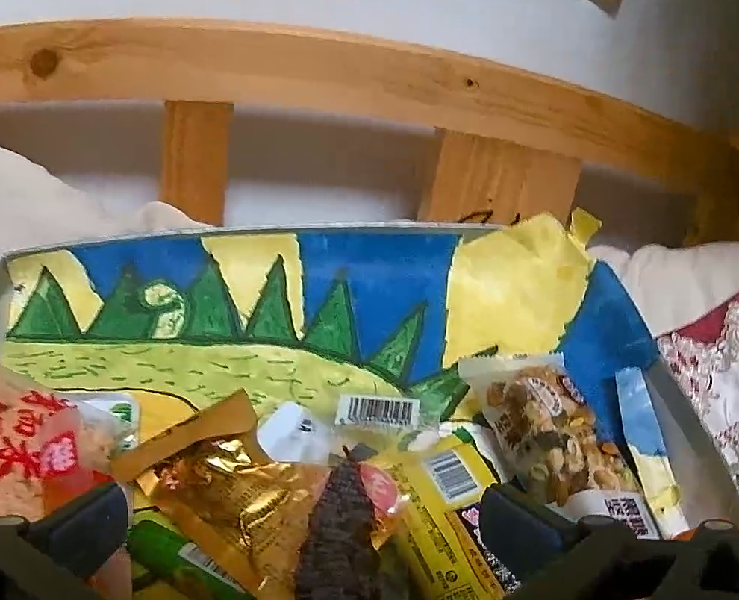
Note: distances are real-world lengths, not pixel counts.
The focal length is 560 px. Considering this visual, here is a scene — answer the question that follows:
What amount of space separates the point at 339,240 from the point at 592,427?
6.76 inches

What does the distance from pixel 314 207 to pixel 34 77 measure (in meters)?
0.221

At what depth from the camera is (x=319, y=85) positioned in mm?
339

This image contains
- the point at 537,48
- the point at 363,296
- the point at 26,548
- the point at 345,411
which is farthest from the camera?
the point at 537,48

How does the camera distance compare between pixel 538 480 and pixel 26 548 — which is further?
pixel 538 480

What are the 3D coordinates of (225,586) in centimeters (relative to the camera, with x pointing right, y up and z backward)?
(-4.8, -9.8, -16.8)

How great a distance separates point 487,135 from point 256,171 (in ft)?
0.537

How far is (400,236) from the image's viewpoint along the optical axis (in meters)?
0.325

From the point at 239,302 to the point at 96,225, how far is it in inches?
4.05

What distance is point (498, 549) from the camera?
0.397ft

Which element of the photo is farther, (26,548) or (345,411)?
(345,411)

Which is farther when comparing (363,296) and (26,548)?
(363,296)

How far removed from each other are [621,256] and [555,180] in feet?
0.249

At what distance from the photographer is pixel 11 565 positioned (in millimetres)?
65

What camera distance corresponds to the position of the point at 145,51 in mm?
305

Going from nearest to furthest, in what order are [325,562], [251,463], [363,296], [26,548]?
[26,548] < [325,562] < [251,463] < [363,296]

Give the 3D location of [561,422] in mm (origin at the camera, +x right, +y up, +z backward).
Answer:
(83, -50, -224)

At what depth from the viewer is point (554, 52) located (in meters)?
0.421

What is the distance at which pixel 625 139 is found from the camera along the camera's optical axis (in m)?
0.394

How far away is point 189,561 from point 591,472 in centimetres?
15.9

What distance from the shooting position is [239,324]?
287mm

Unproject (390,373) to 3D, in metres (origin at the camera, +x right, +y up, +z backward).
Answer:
(0.011, -0.037, -0.279)

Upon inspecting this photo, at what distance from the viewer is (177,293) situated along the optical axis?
0.289m
